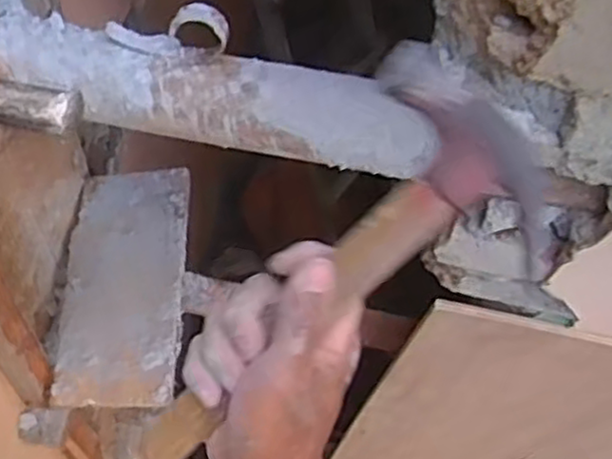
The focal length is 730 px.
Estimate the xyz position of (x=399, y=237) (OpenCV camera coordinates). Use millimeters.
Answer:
(46, 5, 378)

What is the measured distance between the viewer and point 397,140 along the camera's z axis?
1.938 ft

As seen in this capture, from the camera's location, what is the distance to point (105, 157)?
4.473 feet

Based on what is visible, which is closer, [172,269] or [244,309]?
[244,309]

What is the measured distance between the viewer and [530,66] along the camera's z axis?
0.522m

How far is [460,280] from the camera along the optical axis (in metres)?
0.736

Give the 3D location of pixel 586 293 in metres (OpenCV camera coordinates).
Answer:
(0.258, 0.061, 0.714)

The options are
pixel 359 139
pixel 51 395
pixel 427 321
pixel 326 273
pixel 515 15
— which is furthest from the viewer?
pixel 51 395

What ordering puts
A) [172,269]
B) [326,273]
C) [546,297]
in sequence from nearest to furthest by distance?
1. [326,273]
2. [546,297]
3. [172,269]

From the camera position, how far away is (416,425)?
105.6 cm

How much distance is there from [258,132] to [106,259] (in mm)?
531

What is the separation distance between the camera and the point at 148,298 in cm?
104.2

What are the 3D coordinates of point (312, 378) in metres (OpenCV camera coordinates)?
(0.002, 0.075, 0.366)

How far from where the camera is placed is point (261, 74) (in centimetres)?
60.4

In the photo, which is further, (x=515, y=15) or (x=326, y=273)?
(x=515, y=15)

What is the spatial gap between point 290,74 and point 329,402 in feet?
1.025

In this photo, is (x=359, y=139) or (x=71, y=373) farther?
(x=71, y=373)

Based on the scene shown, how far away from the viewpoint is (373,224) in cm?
37.7

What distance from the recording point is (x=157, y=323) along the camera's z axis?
1.027 metres

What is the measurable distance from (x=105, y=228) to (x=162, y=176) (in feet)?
0.399

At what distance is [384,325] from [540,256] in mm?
419

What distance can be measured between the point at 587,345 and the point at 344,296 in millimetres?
498

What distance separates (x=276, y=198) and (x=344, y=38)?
2.718 feet
